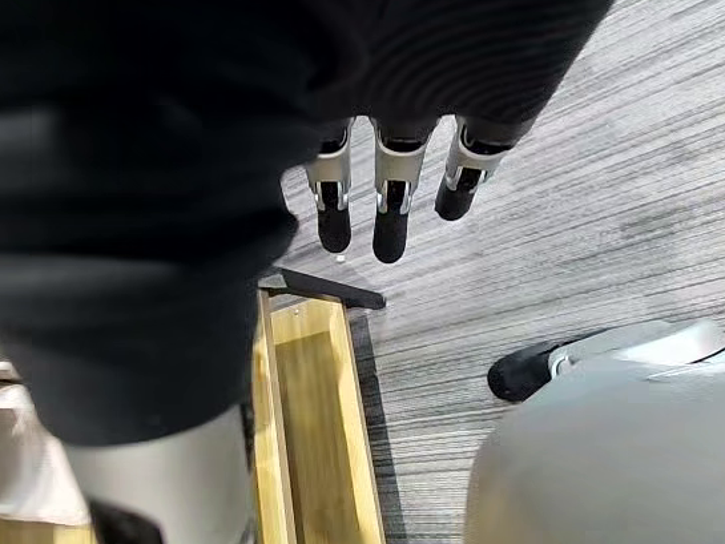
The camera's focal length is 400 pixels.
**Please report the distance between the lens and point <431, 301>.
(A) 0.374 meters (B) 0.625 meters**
B

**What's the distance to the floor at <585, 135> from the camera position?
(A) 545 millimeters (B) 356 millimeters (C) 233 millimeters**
A

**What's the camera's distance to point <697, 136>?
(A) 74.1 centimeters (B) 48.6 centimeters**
B

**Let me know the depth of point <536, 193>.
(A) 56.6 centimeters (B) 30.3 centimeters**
A

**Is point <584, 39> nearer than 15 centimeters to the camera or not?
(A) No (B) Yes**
B

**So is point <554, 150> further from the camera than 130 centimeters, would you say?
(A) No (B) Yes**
A

